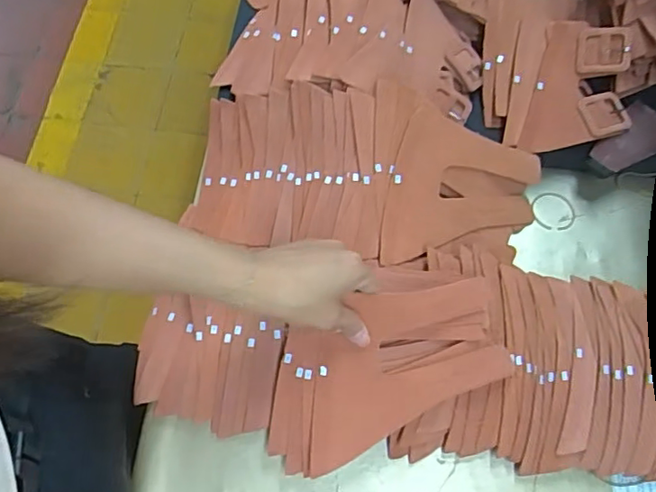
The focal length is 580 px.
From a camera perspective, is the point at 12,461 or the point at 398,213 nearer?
the point at 12,461

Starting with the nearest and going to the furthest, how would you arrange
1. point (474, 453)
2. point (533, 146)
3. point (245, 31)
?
1. point (474, 453)
2. point (533, 146)
3. point (245, 31)

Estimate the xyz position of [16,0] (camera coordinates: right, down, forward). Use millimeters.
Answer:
(-921, -727, 1702)

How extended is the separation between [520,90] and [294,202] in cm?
27.0

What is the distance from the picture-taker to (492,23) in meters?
0.64

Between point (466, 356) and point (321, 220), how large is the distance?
0.607 feet

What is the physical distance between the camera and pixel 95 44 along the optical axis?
1.66 m

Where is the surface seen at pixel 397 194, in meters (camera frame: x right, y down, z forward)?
(0.067, -0.050, 0.556)

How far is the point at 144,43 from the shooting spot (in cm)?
164.2

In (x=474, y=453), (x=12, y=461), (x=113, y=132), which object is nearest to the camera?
(x=12, y=461)

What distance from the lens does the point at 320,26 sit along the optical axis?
61.3cm

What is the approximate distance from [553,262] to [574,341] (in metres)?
0.11

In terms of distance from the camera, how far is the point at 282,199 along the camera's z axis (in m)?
0.59

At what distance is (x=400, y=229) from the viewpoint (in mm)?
550

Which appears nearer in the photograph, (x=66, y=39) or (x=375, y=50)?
(x=375, y=50)

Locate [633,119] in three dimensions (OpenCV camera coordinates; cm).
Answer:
(33.3, -13.8, 62.9)

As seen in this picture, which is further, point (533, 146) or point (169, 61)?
point (169, 61)

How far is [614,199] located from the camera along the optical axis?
628mm

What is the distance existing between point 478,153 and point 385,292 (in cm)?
20.1

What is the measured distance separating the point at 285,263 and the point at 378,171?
189 millimetres

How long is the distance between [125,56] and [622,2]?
4.554ft

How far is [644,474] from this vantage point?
1.642 ft

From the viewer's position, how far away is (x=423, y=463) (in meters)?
0.53
